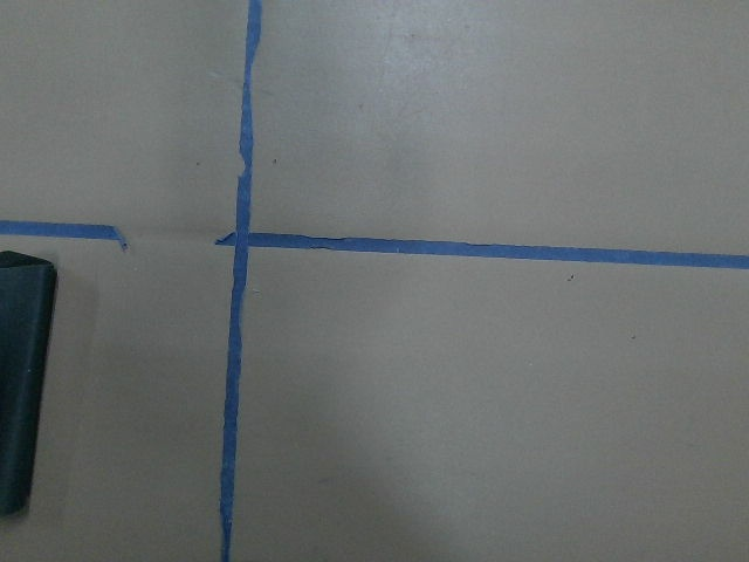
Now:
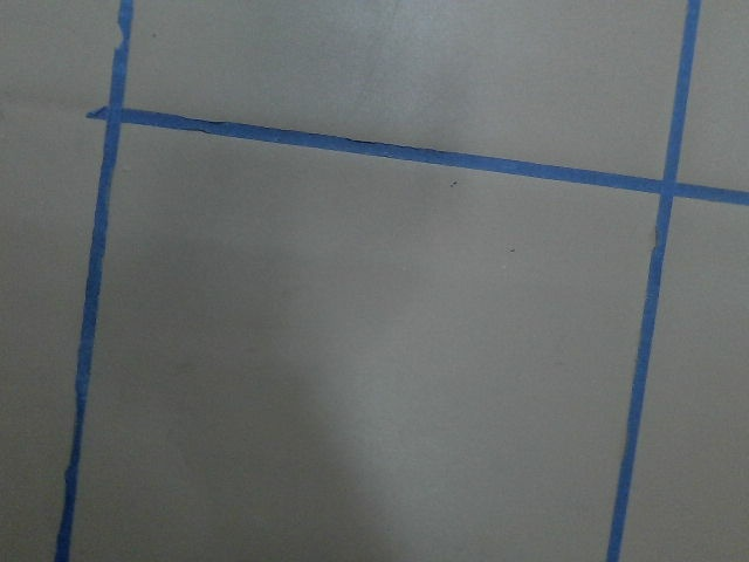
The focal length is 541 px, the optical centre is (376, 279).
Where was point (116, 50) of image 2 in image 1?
[240, 178]
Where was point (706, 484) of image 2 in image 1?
out of view
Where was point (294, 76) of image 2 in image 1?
[409, 188]
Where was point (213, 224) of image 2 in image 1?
[342, 336]
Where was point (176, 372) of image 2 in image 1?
[316, 487]
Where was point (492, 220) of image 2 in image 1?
[610, 309]
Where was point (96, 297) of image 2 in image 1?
[234, 419]
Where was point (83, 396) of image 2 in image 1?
[227, 518]
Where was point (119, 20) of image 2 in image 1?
[241, 150]
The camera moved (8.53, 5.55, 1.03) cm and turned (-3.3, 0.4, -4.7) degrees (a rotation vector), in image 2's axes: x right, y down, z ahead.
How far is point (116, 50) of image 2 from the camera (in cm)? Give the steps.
Match in image 1: (240, 178)
Lens distortion: small
Without the rotation = (240, 178) rotated by (3.3, -0.4, 4.7) degrees = (244, 134)
Parallax in x = 244 − 116 = 128 px
Pixels from centre = 244 − 376 = -132 px
Depth = (focal length × move right − pixels from centre × move ahead) / parallax = (541 × 8.53 − (-132) × 1.03) / 128 = (4614.73 − (-135.96)) / 128 = 4750.69 / 128 = 37.1 cm
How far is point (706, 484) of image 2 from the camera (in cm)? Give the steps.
Match in image 1: out of view, so can't triangulate
Estimated depth ≈ 41.2 cm
